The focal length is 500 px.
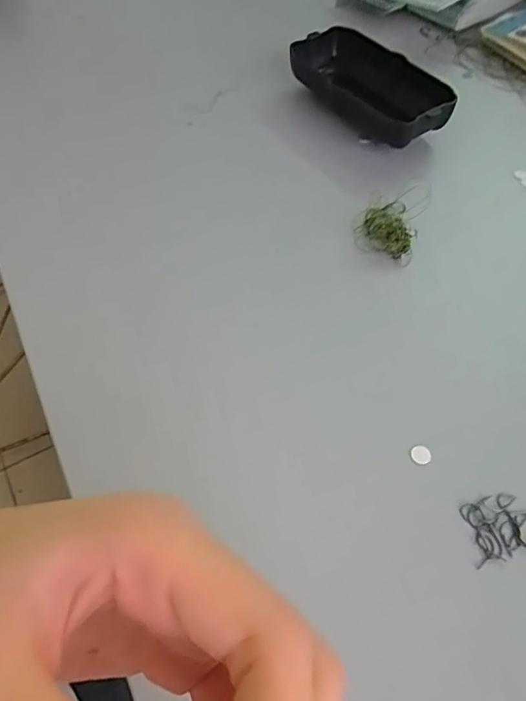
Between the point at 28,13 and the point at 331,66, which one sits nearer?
the point at 331,66

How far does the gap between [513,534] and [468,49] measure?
342 mm

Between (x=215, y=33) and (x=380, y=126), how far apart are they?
341 mm

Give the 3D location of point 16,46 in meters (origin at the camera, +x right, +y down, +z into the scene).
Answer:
(-0.227, -0.281, 0.462)

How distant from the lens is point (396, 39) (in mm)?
373

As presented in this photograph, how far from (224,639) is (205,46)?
59.4 cm

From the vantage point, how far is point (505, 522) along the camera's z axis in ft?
0.620

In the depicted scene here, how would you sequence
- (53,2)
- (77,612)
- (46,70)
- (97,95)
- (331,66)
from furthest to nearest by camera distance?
(97,95), (46,70), (53,2), (331,66), (77,612)

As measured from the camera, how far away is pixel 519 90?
33.6 cm

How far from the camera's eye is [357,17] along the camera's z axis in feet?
1.263

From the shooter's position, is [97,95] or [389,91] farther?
[97,95]

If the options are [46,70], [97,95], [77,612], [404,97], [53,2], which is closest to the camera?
[77,612]

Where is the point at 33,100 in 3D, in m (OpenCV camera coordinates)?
(-0.247, -0.270, 0.541)

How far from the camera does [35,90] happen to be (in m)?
0.524

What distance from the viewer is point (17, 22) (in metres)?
0.434

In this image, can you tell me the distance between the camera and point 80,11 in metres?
0.422

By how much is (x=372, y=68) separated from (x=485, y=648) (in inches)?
18.71

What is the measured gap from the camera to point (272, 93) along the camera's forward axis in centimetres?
33.8

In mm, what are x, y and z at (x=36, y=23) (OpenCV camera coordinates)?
(-196, -284, 434)

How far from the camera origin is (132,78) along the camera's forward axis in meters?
0.562

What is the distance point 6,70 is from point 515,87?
0.456 meters

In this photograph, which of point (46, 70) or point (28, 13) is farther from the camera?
point (46, 70)
